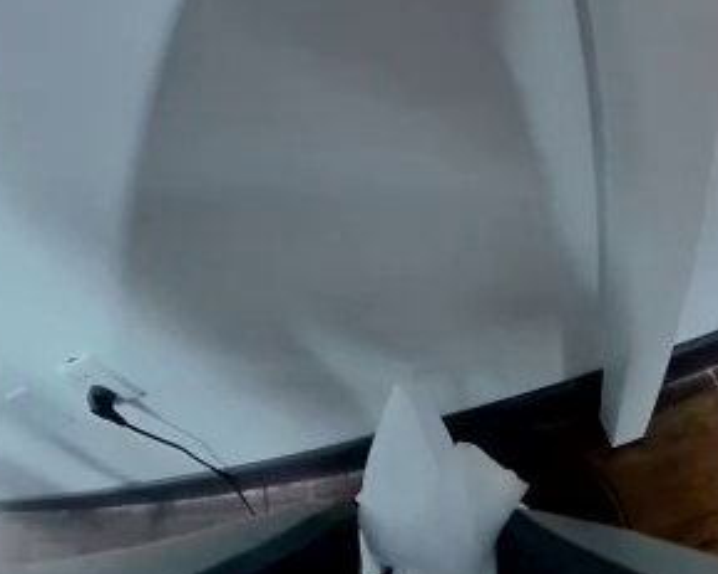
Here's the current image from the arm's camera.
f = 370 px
I need to know which of the surface at (x=304, y=172) and the surface at (x=170, y=443) is farther from the camera.
The surface at (x=170, y=443)
Which of the surface at (x=468, y=26) and the surface at (x=204, y=468) is at the front, depth-wise?
The surface at (x=468, y=26)
How far off is the surface at (x=493, y=291) from whoever took this picture (cm)? No need to be exact. Say it as you would aloud.
Thirty-three centimetres
From the camera, how far is the surface at (x=624, y=321) (cm)? No need to be exact. Say it as you would aloud.
Twenty-seven centimetres
What is the distance between the camera and the surface at (x=222, y=267) (cm)? No need to be exact. Say it as you would aloud.
Thirty-two centimetres
Estimate the true distance between the surface at (x=468, y=26) and the surface at (x=624, y=321). I need it in cm. No need to be exact. Say it as you would aloud.
Twenty-six centimetres
Distance of the surface at (x=493, y=291) relative to the surface at (x=204, y=468) (cm)? No need to be exact. Say it as you would aloud.
Fifty-nine centimetres
